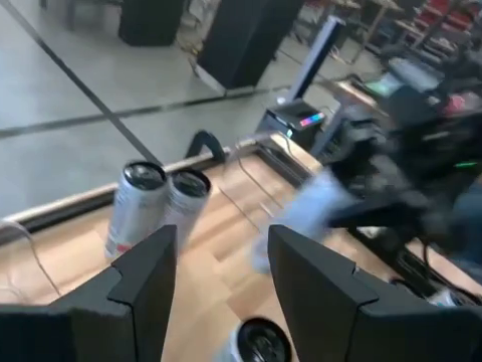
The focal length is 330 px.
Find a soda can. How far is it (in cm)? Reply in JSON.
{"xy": [190, 185], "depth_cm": 41.5}
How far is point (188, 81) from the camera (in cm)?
319.3
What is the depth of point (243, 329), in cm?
29.3
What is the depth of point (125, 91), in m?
2.66
